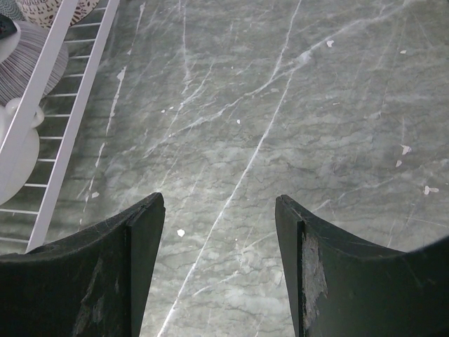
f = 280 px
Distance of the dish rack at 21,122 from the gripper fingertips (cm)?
approximately 19 cm

